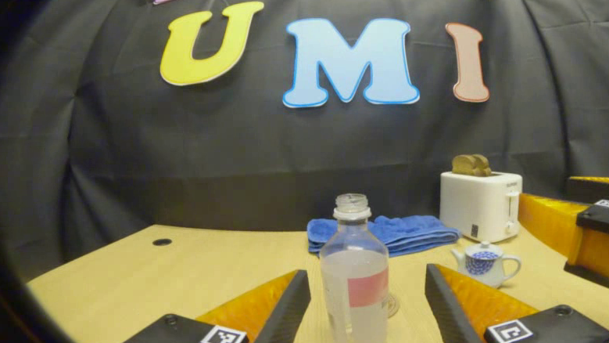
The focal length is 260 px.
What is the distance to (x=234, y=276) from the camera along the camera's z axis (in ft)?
1.50

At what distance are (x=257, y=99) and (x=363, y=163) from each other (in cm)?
36.3

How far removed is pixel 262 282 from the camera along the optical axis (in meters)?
0.43

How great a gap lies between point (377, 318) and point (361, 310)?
0.084 ft

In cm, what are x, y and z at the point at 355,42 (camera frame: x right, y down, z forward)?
(13.2, -43.3, 63.9)

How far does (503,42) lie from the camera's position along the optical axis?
0.56m

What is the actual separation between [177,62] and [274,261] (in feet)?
2.52

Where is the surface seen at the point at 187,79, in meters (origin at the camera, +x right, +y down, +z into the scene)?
(-0.399, -0.326, 0.703)

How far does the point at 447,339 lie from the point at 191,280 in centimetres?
49.0

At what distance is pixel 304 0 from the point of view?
65.2 centimetres

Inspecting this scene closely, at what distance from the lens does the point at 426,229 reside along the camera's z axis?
52.3 centimetres

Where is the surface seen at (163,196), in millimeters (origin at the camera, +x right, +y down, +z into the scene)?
(-483, 94, 748)

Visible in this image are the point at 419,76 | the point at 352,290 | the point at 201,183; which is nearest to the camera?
the point at 352,290

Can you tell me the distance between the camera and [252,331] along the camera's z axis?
86mm

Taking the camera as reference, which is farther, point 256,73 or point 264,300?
point 256,73

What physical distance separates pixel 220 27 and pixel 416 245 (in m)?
0.95

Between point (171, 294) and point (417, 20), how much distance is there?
1037 millimetres

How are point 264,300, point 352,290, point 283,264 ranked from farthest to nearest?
point 283,264 > point 352,290 > point 264,300

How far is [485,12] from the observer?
0.56m

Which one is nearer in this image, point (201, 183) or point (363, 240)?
point (363, 240)

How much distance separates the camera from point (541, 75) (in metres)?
0.54

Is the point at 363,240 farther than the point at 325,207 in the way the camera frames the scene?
No

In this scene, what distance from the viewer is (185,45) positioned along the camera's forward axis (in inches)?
27.63
